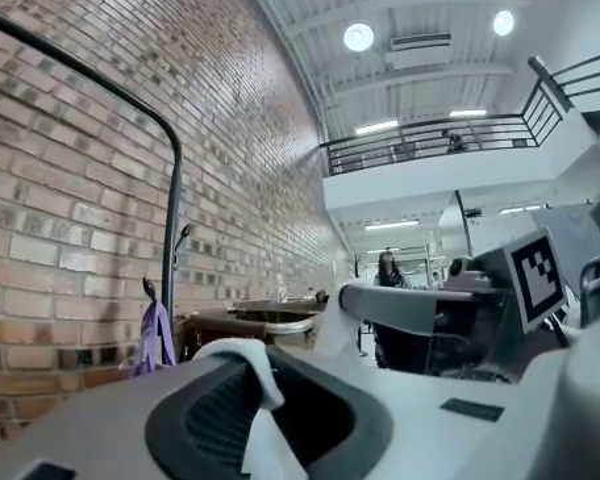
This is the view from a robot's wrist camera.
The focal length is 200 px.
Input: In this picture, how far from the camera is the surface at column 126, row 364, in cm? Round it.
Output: 36
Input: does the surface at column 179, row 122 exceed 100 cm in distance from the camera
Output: no
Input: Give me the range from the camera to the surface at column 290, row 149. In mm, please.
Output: 1980
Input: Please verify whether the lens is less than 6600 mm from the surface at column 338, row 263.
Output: yes
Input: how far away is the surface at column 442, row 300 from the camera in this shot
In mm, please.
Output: 129
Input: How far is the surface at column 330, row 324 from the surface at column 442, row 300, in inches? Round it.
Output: 4
